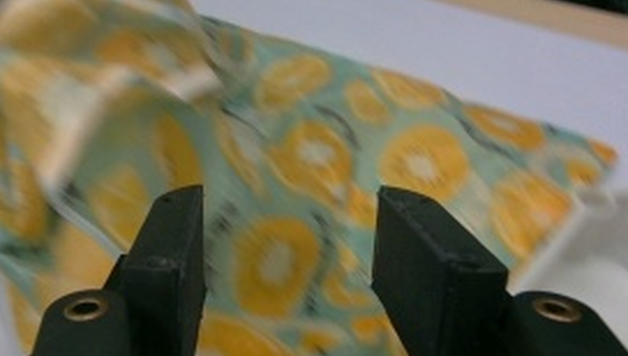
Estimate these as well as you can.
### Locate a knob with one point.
I don't see the knob anywhere in the frame.

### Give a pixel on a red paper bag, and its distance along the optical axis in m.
This photo doesn't show any red paper bag.

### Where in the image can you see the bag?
(303, 135)

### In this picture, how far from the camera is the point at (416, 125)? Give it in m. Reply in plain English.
The camera sees the point at (416, 125) at a depth of 0.286 m.

